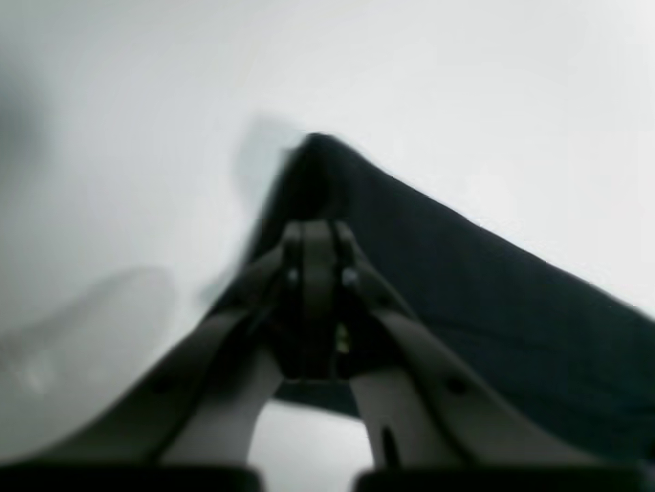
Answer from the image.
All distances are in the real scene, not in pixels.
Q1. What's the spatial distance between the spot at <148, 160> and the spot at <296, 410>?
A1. around 17.6 cm

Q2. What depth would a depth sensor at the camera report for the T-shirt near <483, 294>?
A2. around 25.5 cm

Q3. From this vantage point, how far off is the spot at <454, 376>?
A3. around 6.6 cm

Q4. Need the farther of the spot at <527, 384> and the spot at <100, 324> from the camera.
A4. the spot at <527, 384>

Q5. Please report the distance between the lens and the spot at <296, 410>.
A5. around 23.3 cm

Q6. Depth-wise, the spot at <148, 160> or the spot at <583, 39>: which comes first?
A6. the spot at <148, 160>

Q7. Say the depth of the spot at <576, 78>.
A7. around 32.4 cm

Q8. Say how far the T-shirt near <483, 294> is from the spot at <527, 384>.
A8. around 7.3 cm

